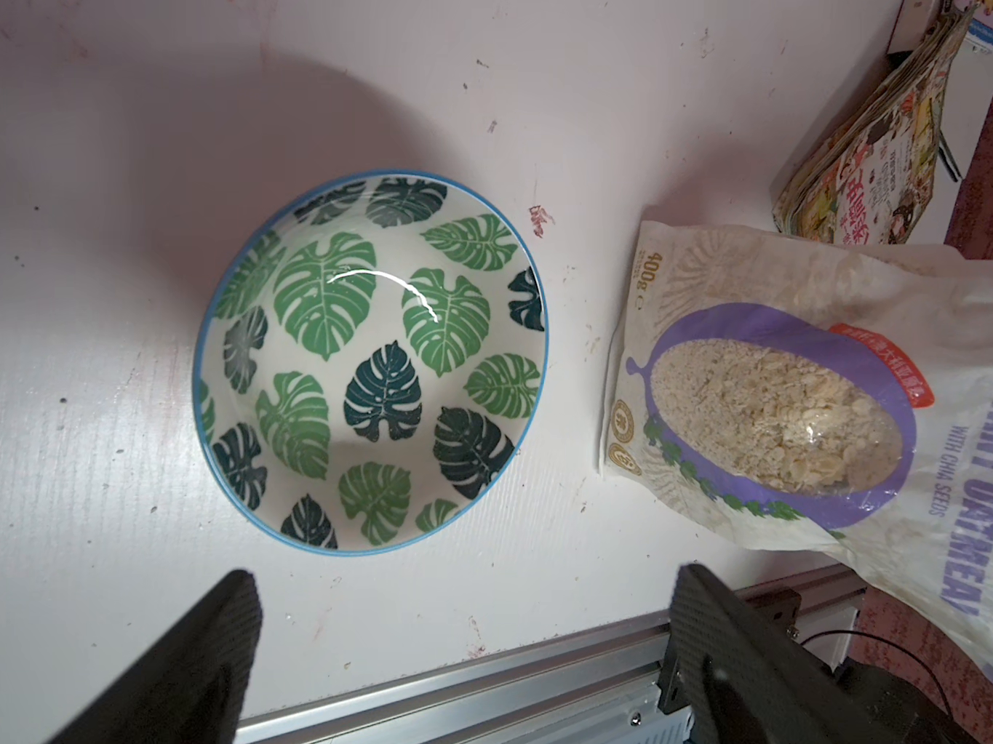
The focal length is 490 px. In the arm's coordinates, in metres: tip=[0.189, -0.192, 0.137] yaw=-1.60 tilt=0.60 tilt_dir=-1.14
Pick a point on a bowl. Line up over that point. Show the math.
Bowl: pixel (372, 353)
Spot straight below the gripper: (311, 396)
Offset right in the image ≈ 0.026 m
Offset up in the image ≈ 0.012 m
Image right, in the arm's axes = (cos(yaw), sin(yaw)) = (cos(-1.60), sin(-1.60)) = (-0.029, -1.000)
Image up, in the arm's axes = (-sin(yaw), cos(yaw)) = (1.000, -0.029)
Move = offset right × image right + offset up × image up = 0.026 × (-0.029, -1.000) + 0.012 × (1.000, -0.029) = (0.011, -0.026) m
New position = tip + move = (0.189, -0.192) + (0.011, -0.026) = (0.200, -0.218) m
Length of the move = √(0.011² + (-0.026)²) = 0.028 m
Lined up before moving (within 0.02 m)? 0.028 ≥ 0.02, so no
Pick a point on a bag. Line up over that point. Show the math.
Bag: pixel (905, 411)
Spot straight below the gripper: (311, 396)
Offset right in the image ≈ 0.188 m
Offset up in the image ≈ -0.005 m
Image right, in the arm's axes = (cos(yaw), sin(yaw)) = (cos(-1.60), sin(-1.60)) = (-0.029, -1.000)
Image up, in the arm's axes = (-sin(yaw), cos(yaw)) = (1.000, -0.029)
Move = offset right × image right + offset up × image up = 0.188 × (-0.029, -1.000) + (-0.005) × (1.000, -0.029) = (-0.010, -0.188) m
New position = tip + move = (0.189, -0.192) + (-0.010, -0.188) = (0.179, -0.380) m
Length of the move = √((-0.010)² + (-0.188)²) = 0.188 m
Lined up before moving (within 0.02 m)? 0.188 ≥ 0.02, so no
